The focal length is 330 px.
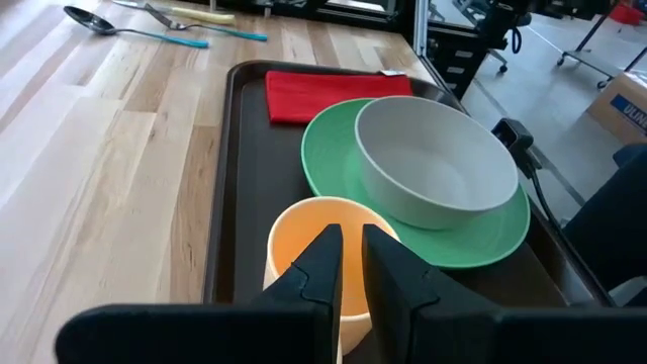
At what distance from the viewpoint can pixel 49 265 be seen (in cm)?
24.9

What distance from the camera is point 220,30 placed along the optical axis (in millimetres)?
590

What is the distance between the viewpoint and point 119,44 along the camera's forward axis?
49.1 centimetres

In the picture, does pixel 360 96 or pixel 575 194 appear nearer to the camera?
pixel 360 96

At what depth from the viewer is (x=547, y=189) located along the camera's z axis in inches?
74.61

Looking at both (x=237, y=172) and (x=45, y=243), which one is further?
(x=237, y=172)

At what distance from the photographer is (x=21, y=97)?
0.370 m

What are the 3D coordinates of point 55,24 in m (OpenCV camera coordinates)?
(-0.412, -0.243, 0.493)

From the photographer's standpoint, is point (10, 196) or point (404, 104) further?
point (404, 104)

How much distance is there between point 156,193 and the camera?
1.035 feet

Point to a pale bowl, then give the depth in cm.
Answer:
(435, 161), 40.7 cm

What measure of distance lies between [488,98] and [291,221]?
111.97 inches

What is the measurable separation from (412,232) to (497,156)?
0.129 meters

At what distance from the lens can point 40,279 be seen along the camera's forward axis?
24.1 centimetres

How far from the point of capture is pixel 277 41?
60.3cm

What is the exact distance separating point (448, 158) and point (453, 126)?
0.038m

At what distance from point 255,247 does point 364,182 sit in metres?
0.128

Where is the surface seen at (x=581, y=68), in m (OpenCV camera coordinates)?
(2.866, -1.303, 3.619)
